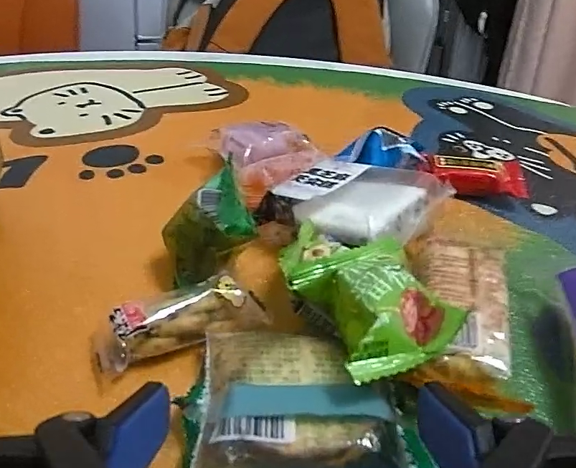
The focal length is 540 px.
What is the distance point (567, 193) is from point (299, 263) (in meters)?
0.243

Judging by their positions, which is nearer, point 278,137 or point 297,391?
point 297,391

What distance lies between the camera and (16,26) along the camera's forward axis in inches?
36.00

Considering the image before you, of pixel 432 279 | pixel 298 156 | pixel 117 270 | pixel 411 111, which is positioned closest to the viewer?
pixel 432 279

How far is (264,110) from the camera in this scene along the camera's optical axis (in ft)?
1.313

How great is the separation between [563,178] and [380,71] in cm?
22.5

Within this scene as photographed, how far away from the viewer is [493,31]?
158.3cm

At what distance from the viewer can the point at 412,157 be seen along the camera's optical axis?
30.2cm

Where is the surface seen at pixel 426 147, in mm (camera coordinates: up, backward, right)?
(63, -371, 98)

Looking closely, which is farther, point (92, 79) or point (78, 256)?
point (92, 79)

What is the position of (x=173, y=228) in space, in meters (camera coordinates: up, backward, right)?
(0.003, -0.219, -0.047)

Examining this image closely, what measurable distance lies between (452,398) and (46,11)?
41.12 inches

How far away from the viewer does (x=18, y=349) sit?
0.193 meters

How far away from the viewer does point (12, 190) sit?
0.289m

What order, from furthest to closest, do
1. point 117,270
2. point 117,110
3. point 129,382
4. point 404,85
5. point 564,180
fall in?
point 404,85
point 117,110
point 564,180
point 117,270
point 129,382

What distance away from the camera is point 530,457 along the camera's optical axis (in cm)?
7.9

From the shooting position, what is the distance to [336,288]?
0.596ft

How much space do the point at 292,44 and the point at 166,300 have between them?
623 mm

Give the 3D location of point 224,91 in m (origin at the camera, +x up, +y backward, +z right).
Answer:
(0.118, -0.431, -0.053)

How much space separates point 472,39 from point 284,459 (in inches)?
70.39

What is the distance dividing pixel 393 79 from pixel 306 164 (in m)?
0.249

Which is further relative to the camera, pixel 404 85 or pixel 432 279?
pixel 404 85

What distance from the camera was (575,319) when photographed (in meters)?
0.194
